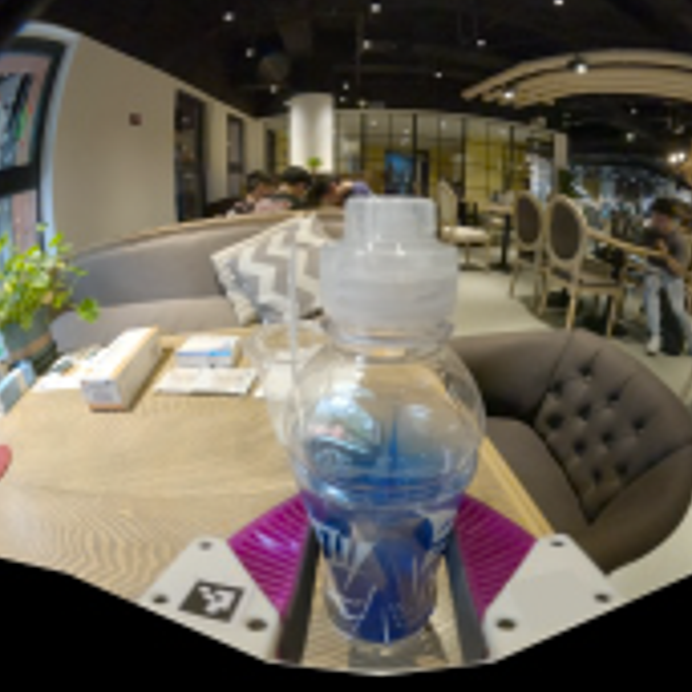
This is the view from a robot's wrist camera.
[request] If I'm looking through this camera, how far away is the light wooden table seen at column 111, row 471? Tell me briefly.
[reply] It's about 0.30 metres away.
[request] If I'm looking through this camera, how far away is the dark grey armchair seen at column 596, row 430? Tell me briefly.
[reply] Around 0.55 metres.
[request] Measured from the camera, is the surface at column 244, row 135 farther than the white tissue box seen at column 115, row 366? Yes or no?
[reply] Yes
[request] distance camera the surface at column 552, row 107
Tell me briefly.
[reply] The depth is 4.16 metres.
